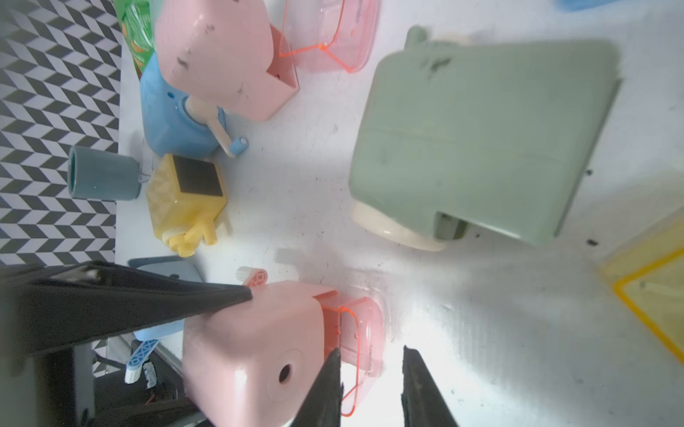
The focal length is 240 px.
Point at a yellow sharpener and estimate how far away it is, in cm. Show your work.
Location: (185, 199)
Endpoints: (172, 250), (196, 160)
Apparent size = sqrt((196 - 172)^2 + (250 - 160)^2) = 93 px
True size: about 8.7 cm
Distance from the camera = focal length * true size / apparent size = 240 * 8.7 / 93 = 22.5 cm
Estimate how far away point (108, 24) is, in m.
0.517
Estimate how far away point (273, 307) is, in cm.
12.3
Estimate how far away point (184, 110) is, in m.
0.220
